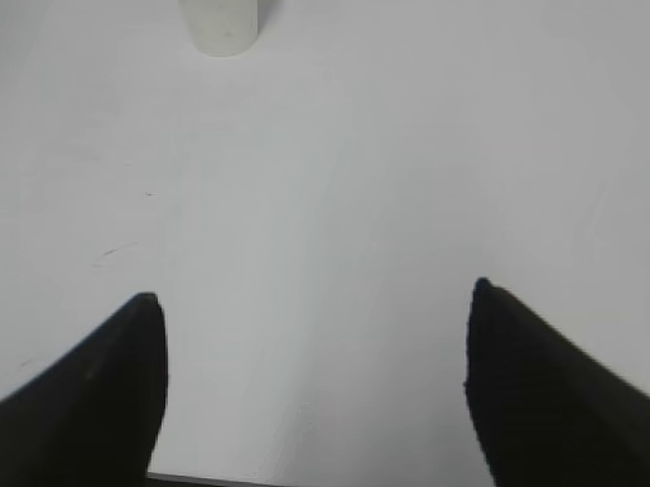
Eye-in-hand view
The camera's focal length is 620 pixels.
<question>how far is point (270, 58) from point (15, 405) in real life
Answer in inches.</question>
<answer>Approximately 16.4in.</answer>
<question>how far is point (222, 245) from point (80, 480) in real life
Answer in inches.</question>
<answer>Approximately 11.7in.</answer>
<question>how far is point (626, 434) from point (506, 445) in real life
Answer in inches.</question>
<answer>Approximately 1.3in.</answer>
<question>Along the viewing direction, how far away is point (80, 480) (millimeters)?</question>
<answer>That's 81mm.</answer>
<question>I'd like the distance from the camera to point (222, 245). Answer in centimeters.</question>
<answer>I'd estimate 37.7cm.</answer>
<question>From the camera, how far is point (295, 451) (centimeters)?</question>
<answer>Approximately 31.5cm.</answer>
